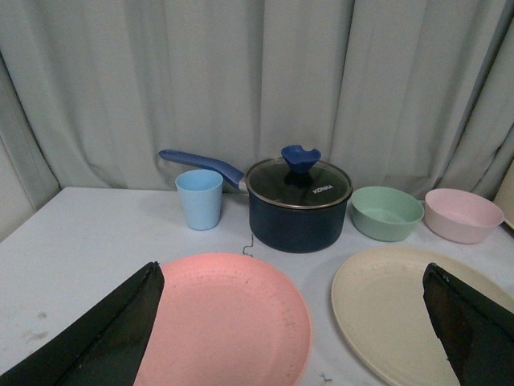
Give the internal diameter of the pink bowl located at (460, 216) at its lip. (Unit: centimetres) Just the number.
11.9

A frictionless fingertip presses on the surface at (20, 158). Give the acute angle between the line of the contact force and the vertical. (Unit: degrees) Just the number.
89

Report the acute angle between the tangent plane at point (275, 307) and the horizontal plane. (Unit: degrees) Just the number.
30

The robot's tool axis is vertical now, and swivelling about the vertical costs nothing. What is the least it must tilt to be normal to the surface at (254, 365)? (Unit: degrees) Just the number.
8

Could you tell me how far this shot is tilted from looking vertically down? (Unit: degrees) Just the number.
59

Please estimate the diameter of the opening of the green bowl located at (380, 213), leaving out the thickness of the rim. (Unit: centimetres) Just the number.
11.5

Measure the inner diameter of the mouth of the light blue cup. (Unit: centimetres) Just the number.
6.8

